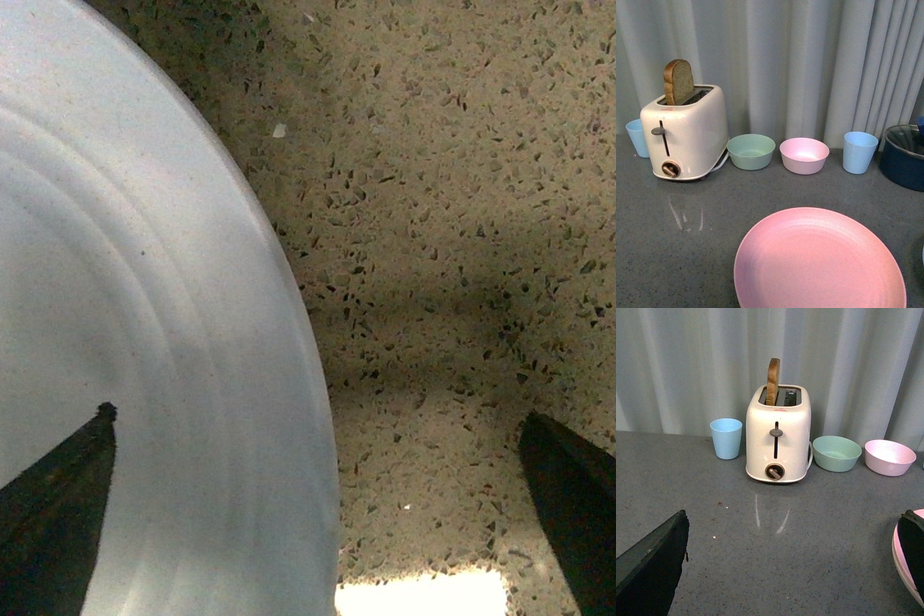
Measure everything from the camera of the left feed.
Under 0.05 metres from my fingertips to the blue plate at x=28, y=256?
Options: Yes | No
No
